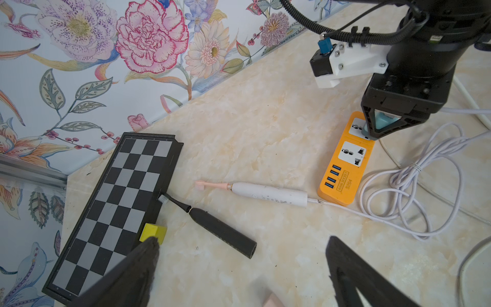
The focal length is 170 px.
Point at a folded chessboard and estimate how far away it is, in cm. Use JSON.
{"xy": [119, 202], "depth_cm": 34.9}
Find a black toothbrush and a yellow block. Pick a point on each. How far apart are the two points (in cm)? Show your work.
Black toothbrush: pixel (220, 230), depth ≈ 29.1 cm
Yellow block: pixel (152, 230), depth ≈ 31.3 cm
Difference in the image plane ≈ 12.6 cm
Depth difference = 31.3 - 29.1 = 2.2 cm
Distance = sqrt(difference in the image plane^2 + depth difference^2) = sqrt(12.6^2 + 2.2^2) = 12.8 cm
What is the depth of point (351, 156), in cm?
28.1
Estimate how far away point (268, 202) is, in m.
0.313
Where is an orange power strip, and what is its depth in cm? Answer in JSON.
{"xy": [345, 161], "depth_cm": 28.0}
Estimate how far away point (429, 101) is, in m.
0.170
